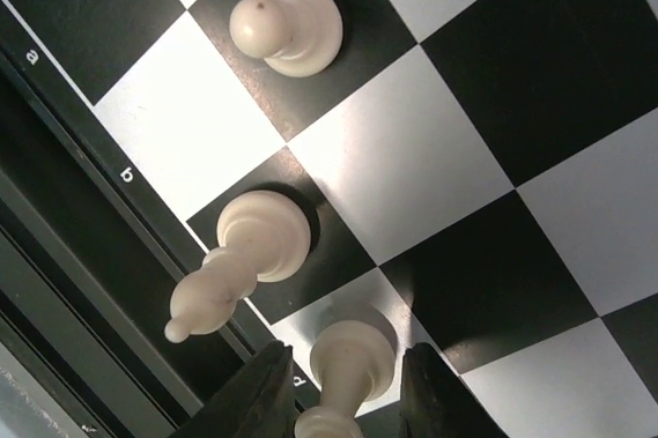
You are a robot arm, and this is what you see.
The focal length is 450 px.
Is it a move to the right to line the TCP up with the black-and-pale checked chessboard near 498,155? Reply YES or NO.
YES
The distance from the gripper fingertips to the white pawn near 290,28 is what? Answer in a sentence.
The white pawn near 290,28 is located 67 mm from the end effector's fingertips.
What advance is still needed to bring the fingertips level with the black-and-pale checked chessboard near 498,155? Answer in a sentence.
Measured along the approach axis, the fingertips are short of the black-and-pale checked chessboard near 498,155 by 7 mm.
